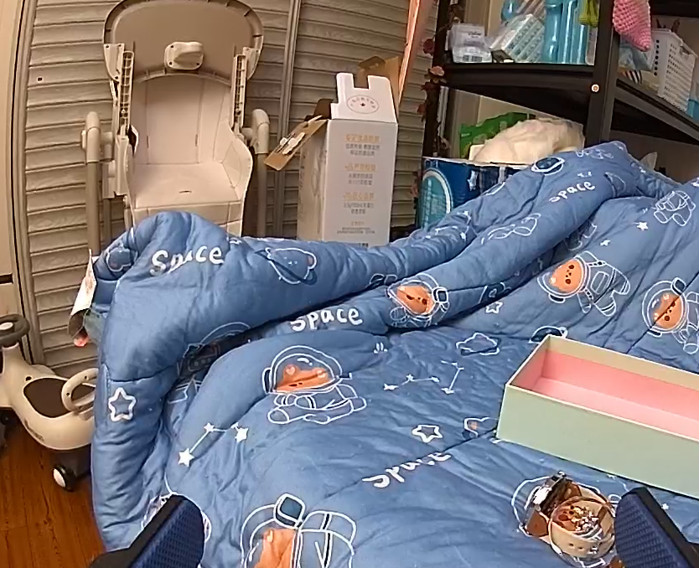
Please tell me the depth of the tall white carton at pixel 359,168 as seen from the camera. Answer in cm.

81.5 cm

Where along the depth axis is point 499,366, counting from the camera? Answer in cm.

51.7 cm

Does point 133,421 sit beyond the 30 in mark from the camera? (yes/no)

No

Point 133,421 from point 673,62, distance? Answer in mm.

1415 mm

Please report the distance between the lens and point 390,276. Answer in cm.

59.8 cm

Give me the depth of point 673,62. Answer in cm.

107.2 cm

